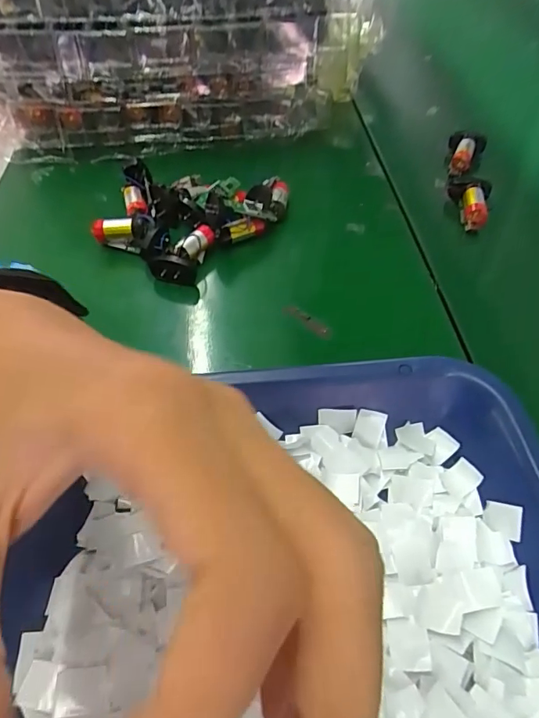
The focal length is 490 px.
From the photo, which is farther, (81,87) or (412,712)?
(81,87)

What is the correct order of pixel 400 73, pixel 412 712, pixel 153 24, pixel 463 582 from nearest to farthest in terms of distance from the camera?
pixel 412 712
pixel 463 582
pixel 153 24
pixel 400 73

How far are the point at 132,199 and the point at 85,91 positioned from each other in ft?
0.364

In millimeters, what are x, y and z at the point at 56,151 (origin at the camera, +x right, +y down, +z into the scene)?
(-191, -186, 447)

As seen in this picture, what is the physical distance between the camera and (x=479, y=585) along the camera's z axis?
0.649 ft

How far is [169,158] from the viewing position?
18.75 inches

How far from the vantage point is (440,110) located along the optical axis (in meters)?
1.120

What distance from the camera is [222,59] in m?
0.409

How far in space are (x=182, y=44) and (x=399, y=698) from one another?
1.430ft

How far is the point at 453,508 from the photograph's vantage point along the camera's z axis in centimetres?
22.8

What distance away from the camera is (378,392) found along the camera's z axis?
258mm

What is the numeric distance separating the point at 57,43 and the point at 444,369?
0.371 metres

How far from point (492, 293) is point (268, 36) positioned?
69.4 centimetres

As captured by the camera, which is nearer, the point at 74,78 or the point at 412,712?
the point at 412,712

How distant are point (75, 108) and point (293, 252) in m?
0.288

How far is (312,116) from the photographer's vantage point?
473mm

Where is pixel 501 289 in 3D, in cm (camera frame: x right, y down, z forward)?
(44.1, -13.2, 92.5)

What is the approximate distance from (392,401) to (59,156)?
37.9 centimetres

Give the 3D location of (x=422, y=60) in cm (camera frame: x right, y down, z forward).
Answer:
(36.1, -70.0, 115.5)

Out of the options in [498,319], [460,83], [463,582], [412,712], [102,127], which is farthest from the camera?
[460,83]

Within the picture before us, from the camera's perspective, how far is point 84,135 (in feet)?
1.453

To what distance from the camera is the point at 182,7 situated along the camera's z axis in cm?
38.4

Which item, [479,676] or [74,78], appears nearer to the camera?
[479,676]
